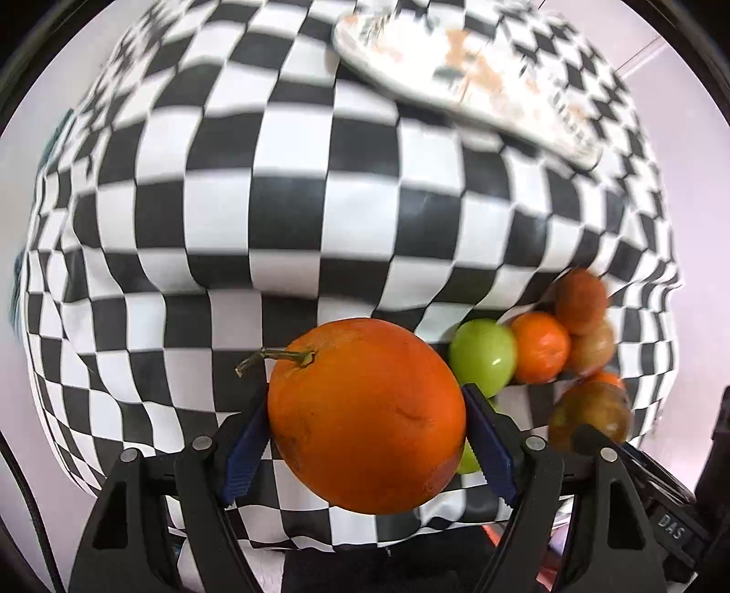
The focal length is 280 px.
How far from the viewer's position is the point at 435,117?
14.1cm

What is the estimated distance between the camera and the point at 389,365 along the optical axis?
8.8 centimetres

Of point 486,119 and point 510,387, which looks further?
point 510,387

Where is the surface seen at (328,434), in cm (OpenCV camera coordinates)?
(-1.2, 3.9, 8.1)

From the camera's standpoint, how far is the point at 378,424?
0.261 feet

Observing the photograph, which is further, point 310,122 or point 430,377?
point 310,122

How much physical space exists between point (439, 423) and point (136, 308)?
0.21 m

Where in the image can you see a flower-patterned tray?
[465,73]

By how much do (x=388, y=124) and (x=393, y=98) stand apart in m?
0.02

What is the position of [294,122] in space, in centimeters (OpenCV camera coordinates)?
(-3.9, -10.3, 12.4)

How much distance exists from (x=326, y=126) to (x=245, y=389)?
0.535 feet

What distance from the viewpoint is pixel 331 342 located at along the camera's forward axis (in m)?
0.10

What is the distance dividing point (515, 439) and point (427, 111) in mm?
179

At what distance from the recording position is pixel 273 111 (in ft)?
0.39

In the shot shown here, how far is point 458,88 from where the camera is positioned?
0.475 feet

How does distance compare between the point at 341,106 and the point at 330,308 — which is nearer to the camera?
the point at 341,106

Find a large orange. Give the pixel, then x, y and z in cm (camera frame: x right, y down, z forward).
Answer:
(367, 426), at (0.0, 3.5, 7.9)

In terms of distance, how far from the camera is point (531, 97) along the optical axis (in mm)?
157

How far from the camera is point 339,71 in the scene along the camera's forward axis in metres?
0.13
